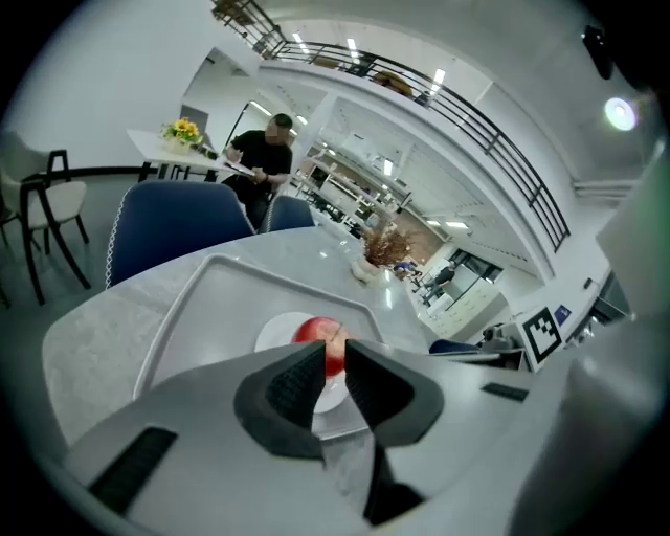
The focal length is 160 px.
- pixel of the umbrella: Not in view.
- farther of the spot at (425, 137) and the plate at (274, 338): spot at (425, 137)
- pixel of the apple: (314, 332)
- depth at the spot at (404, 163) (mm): 3300
